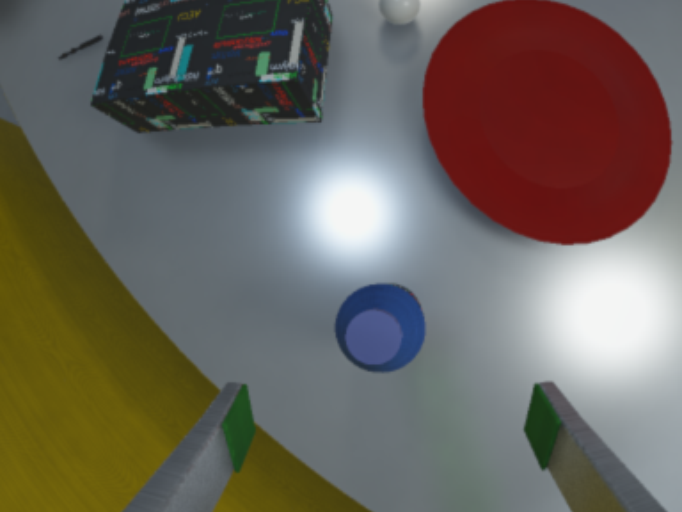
<question>I'd like the distance from the camera to the ball @ (400, 4).</question>
<answer>Around 0.321m.</answer>
<question>I'd like the distance from the camera to the plate @ (547, 121).</question>
<answer>Around 0.322m.</answer>
<question>I'd like the distance from the camera to the bottle @ (379, 328).</question>
<answer>Around 0.210m.</answer>
<question>I'd like the distance from the camera to the spot at (501, 287).</question>
<answer>Around 0.326m.</answer>
<question>I'd like the distance from the camera to the box @ (221, 52).</question>
<answer>Around 0.296m.</answer>
<question>I'd like the distance from the camera to the spot at (283, 18).</question>
<answer>Around 0.288m.</answer>
